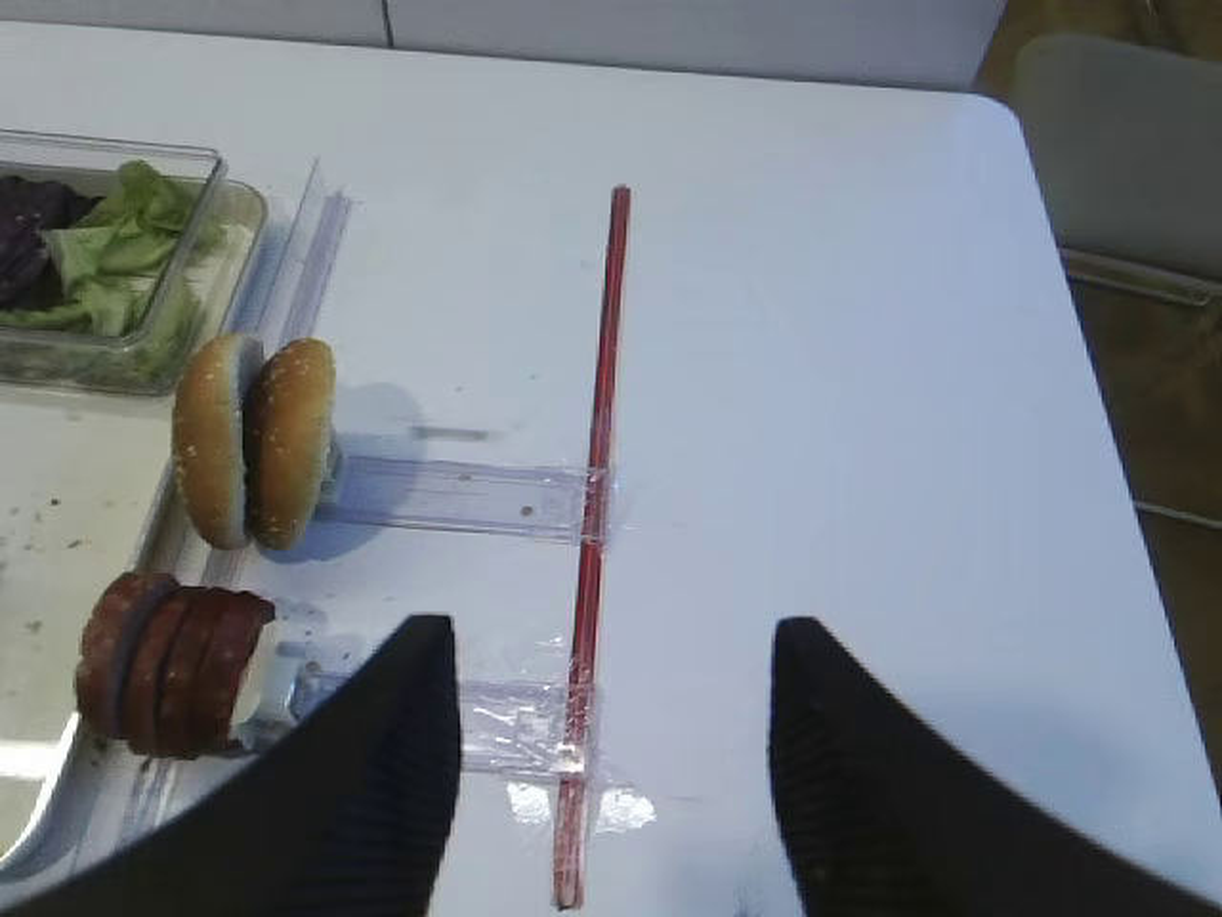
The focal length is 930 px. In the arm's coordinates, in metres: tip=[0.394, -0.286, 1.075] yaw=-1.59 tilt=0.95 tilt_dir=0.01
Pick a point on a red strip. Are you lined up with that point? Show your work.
Red strip: at (587, 572)
Going straight down, the gripper lands at: (633, 916)
Error right in the image ≈ -0.022 m
Error up in the image ≈ 0.141 m
Image right, in the arm's axes = (cos(yaw), sin(yaw)) = (cos(-1.59), sin(-1.59)) = (-0.019, -1.000)
Image up, in the arm's axes = (-sin(yaw), cos(yaw)) = (1.000, -0.019)
Move = error right × image right + error up × image up = -0.022 × (-0.019, -1.000) + 0.141 × (1.000, -0.019) = (0.141, 0.019) m
Target = tip + move = (0.394, -0.286) + (0.141, 0.019) = (0.535, -0.267) m
Distance to move = √(0.141² + 0.019²) = 0.142 m
Lined up (within 0.02 m)? 0.142 ≥ 0.02, so no
